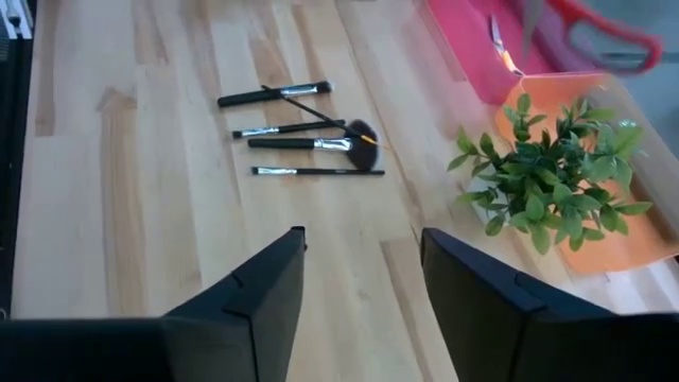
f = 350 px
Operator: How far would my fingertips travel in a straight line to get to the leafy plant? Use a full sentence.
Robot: From the fingertips, the distance to the leafy plant comes to 9.7 inches.
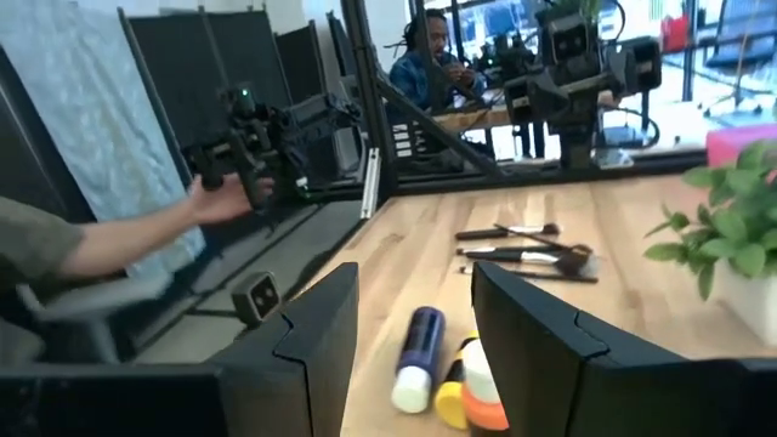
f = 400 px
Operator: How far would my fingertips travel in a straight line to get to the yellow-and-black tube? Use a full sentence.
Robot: From the fingertips, the distance to the yellow-and-black tube comes to 8.1 inches.
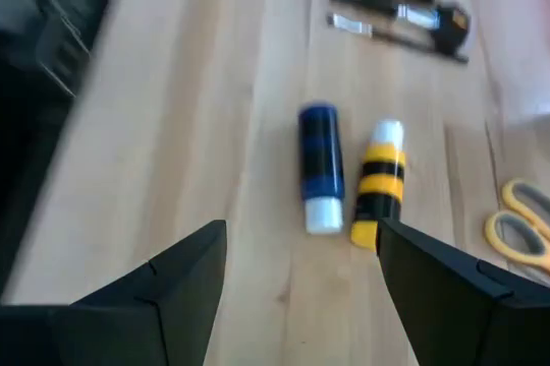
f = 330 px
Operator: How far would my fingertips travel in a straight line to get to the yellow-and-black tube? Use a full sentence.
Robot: From the fingertips, the distance to the yellow-and-black tube comes to 5.9 inches.
